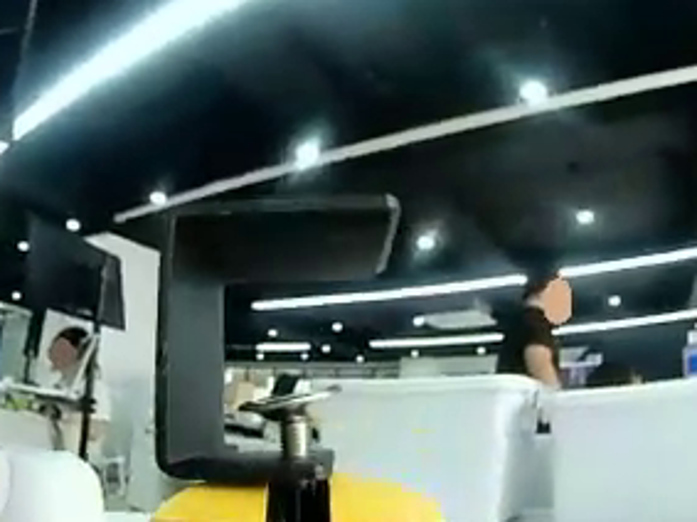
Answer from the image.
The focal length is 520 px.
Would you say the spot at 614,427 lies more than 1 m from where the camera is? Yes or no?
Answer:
No.
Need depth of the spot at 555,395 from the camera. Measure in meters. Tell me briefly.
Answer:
From the lens, the spot at 555,395 is about 0.80 m away.
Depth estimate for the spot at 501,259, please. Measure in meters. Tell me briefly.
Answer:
In camera coordinates, the spot at 501,259 has a depth of 5.21 m.
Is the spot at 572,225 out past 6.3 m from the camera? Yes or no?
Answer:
No.
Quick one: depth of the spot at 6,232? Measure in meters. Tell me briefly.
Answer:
The distance from the camera to the spot at 6,232 is 4.94 m.
